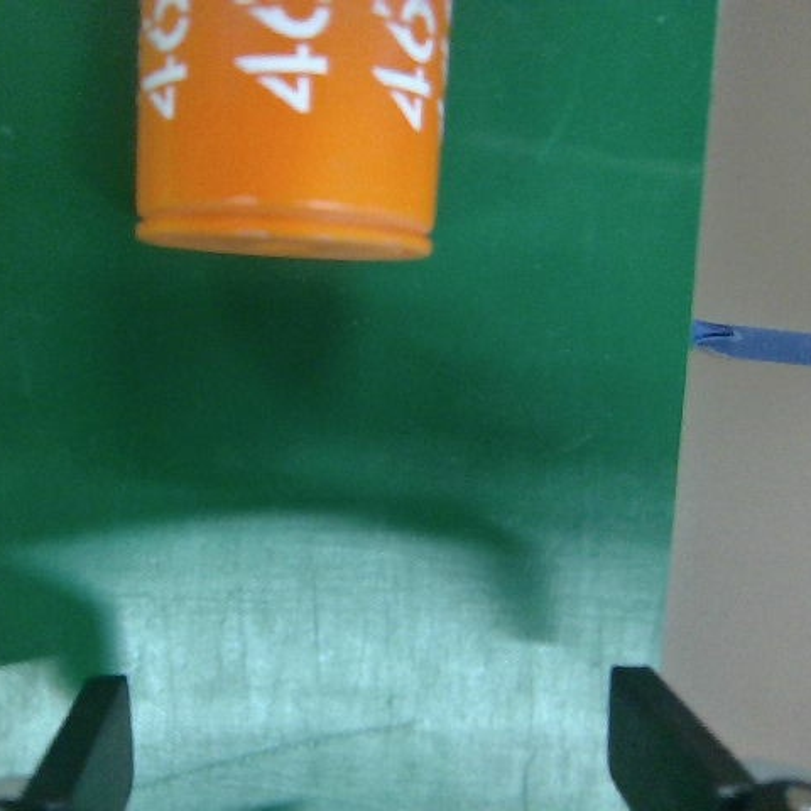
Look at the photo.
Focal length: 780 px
fingertip aim correction toward the plain orange cylinder = 0.01 metres left, then 0.10 metres up
